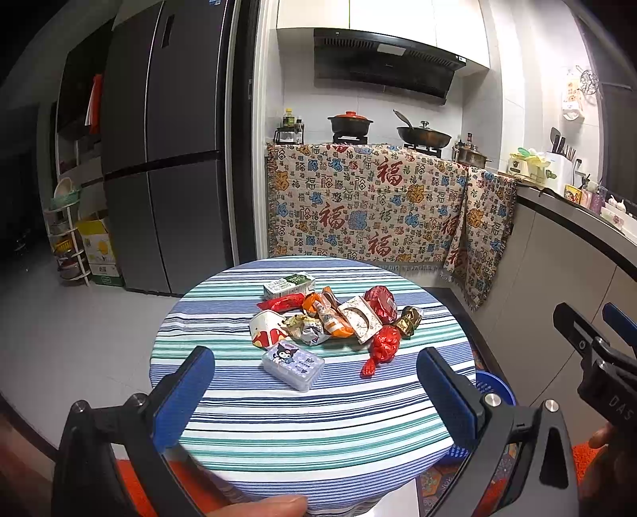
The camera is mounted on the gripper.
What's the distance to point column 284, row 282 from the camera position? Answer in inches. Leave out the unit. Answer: 21.9
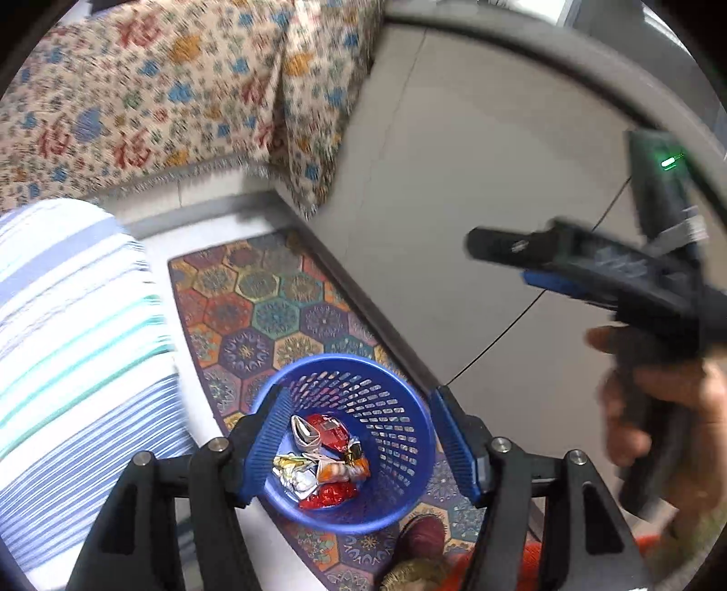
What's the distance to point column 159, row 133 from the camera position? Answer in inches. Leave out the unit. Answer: 18.8
